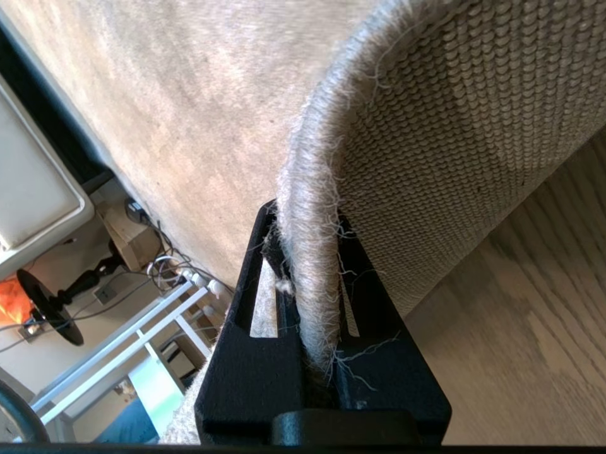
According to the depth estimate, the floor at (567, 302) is 26 centimetres from the camera.
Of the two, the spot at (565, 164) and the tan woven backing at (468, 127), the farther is the spot at (565, 164).
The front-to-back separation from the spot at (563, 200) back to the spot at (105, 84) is 52 centimetres.
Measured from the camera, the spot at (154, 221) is 140 centimetres away.
